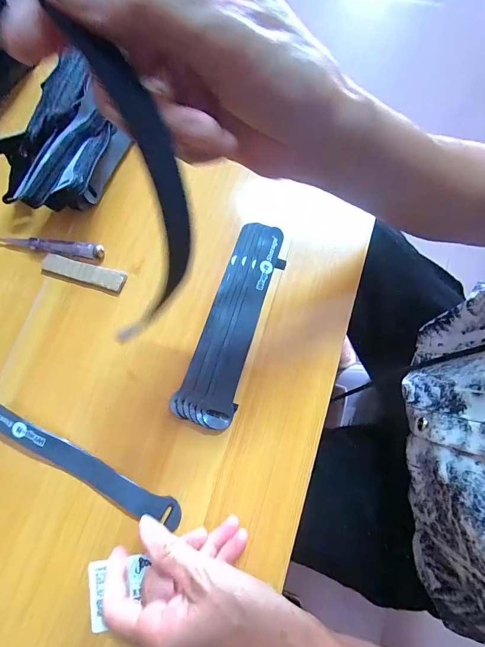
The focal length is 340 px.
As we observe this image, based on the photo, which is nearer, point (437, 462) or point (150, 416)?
point (437, 462)

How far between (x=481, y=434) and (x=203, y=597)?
0.219 m

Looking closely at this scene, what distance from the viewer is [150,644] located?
0.194m

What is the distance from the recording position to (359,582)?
396 millimetres

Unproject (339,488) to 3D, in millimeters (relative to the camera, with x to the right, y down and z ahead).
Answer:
(126, 215, 439)

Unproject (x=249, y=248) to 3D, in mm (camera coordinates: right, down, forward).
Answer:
(6, -74, 333)

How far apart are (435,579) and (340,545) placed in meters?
0.143

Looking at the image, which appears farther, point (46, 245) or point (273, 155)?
point (46, 245)

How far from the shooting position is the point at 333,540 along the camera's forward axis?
1.364ft

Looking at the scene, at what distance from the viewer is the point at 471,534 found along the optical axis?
223 millimetres

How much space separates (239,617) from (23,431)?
0.732ft

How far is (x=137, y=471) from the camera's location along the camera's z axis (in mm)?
287

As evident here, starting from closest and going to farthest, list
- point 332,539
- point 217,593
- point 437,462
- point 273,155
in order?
point 273,155 < point 217,593 < point 437,462 < point 332,539

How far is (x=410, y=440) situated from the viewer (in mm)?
311

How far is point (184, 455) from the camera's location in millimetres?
297

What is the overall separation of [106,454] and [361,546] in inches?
12.90

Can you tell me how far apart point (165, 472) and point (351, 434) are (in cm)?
28.6

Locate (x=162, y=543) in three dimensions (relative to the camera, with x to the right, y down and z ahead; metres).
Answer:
(-0.057, 0.154, 0.231)

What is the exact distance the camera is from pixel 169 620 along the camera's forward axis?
0.646 feet

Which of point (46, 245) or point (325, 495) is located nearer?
point (46, 245)

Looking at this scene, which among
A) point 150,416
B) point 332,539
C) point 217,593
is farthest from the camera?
point 332,539

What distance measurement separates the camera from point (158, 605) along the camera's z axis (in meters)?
0.212

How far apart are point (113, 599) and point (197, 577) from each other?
6.2 cm
